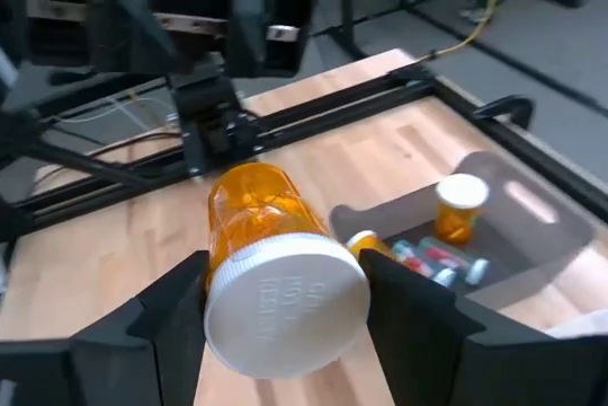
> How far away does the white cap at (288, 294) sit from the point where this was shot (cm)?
About 8.7 cm.
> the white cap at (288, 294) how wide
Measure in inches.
About 1.6 in.
